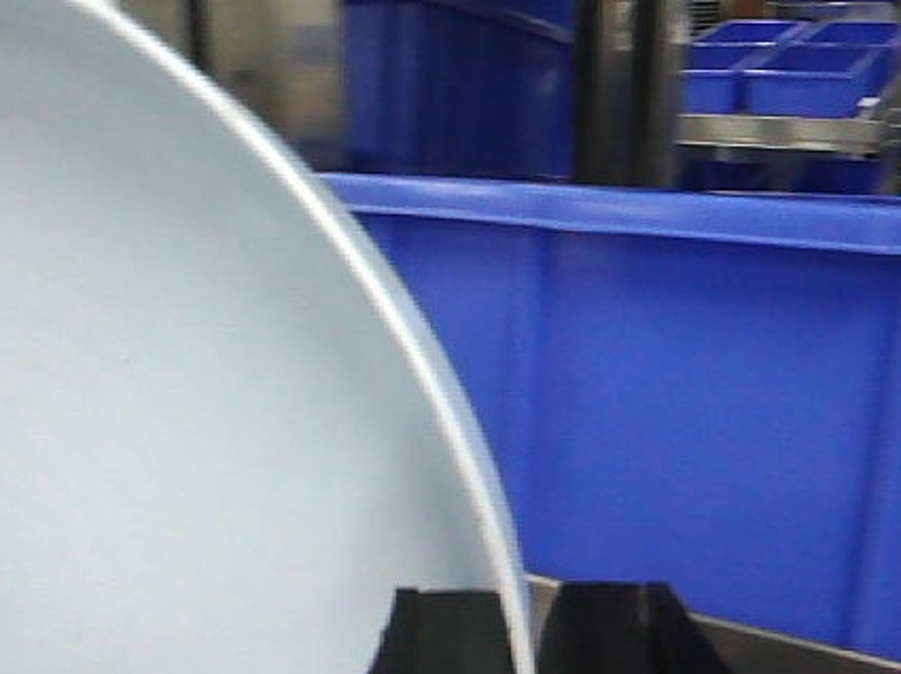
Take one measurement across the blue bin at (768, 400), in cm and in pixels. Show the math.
Physical span ≈ 15.2 cm
Opposite edges: (759, 624), (778, 196)
Apparent span = √((778 - 759)² + (624 - 196)²) = 428 px
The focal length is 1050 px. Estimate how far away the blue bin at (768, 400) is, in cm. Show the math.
Depth = focal length · physical span / apparent span = 1050 · 15.2 / 428 = 37.3 cm
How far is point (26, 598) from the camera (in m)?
0.165
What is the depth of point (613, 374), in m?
0.389
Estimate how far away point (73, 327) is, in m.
0.157
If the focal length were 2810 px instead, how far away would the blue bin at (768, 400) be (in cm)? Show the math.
Depth = focal length · physical span / apparent span = 2810 · 15.2 / 428 = 99.8 cm
